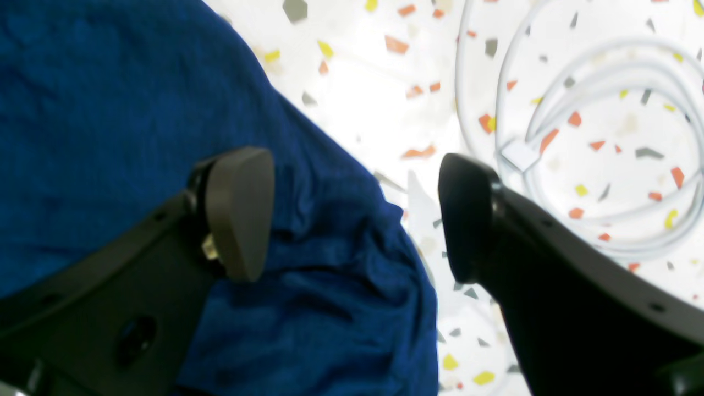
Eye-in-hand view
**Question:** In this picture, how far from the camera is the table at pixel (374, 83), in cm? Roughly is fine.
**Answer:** Approximately 17 centimeters.

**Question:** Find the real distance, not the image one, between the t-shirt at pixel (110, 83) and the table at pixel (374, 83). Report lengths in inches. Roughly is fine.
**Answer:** I get 6 inches.

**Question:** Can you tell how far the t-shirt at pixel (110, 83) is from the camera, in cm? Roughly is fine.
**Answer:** Maybe 16 centimeters.

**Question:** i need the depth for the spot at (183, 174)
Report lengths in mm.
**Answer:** About 171 millimeters.

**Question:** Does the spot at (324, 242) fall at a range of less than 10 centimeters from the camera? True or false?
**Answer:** false

